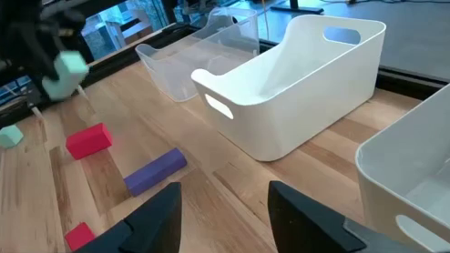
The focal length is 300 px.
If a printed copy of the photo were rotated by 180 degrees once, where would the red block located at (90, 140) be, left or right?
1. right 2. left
1
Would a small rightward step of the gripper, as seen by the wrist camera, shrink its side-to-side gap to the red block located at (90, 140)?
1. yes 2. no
2
